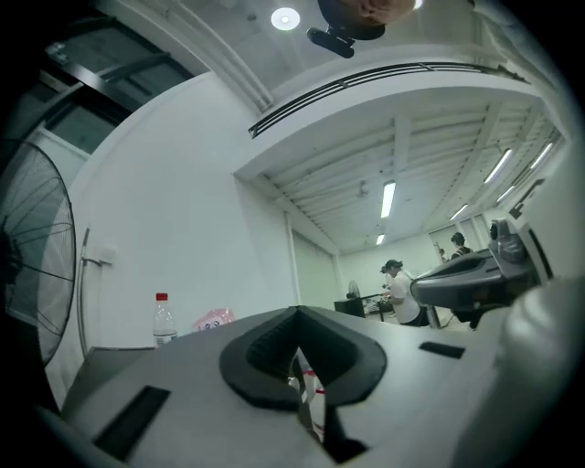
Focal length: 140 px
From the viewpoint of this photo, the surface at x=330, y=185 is 2.15 m away.
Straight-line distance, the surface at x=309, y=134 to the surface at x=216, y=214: 1.12 m.
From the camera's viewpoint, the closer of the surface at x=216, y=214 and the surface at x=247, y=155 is the surface at x=216, y=214.
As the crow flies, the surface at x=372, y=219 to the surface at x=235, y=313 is 3.75 m.
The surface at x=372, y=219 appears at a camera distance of 3.47 m.
